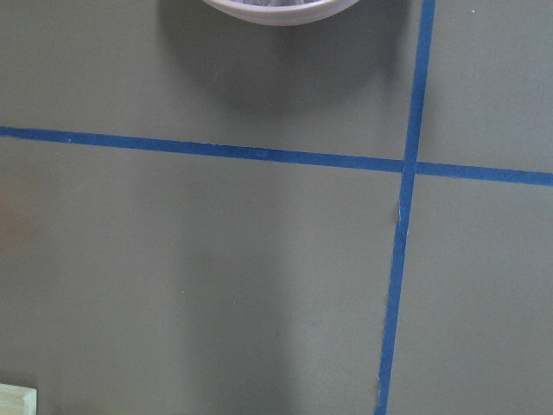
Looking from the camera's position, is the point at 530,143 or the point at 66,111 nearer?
the point at 530,143

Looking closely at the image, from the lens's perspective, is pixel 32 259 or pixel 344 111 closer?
pixel 344 111

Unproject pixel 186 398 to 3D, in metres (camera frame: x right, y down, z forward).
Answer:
(-0.080, 0.169, 0.352)

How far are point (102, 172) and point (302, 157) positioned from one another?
173 mm

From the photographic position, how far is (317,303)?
336mm

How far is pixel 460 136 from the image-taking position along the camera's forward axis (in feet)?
1.041

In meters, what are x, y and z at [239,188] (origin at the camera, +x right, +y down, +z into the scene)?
(-0.032, -0.015, 0.335)

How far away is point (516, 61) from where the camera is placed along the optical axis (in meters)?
0.310

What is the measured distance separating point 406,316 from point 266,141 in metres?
0.186

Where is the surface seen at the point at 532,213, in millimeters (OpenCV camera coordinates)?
(203, 6, 317)

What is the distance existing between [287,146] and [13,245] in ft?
0.849

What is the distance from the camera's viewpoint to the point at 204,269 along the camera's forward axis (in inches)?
13.48

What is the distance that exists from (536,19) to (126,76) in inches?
13.00

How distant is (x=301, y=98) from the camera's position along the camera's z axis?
326 mm

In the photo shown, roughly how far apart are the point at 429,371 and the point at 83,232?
1.044 ft

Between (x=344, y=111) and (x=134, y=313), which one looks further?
(x=134, y=313)

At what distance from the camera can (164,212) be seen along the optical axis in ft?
1.121

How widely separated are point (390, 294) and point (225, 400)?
0.170 m

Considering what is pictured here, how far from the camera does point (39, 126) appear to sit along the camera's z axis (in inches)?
13.61

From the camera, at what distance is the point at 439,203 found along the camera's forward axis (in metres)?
0.322

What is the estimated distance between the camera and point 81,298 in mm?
353
